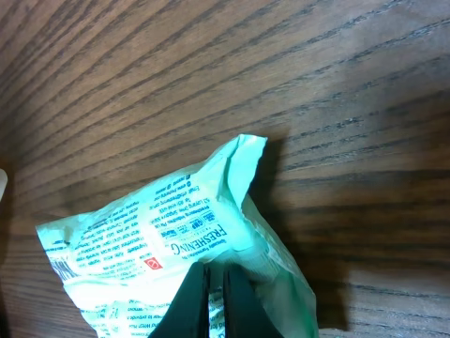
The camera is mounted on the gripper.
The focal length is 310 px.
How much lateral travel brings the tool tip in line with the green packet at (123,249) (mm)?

left: 35 mm

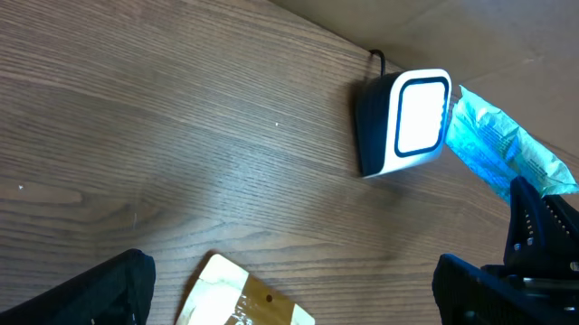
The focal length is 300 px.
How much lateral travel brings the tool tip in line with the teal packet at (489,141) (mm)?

right: 192 mm

